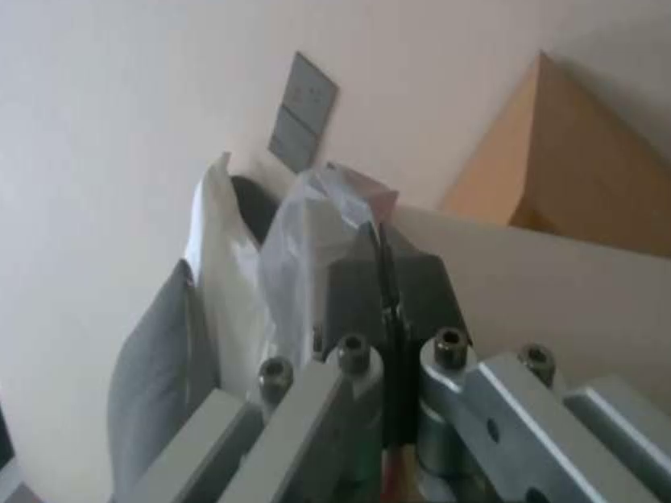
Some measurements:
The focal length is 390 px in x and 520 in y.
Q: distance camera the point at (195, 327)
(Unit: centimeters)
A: roughly 55.2 centimeters
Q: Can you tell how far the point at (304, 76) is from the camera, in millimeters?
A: roughly 686 millimeters
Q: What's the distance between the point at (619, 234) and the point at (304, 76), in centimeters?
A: roughly 51.3 centimeters
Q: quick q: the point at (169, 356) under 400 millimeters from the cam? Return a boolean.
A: false
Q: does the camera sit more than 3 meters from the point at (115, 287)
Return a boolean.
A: false
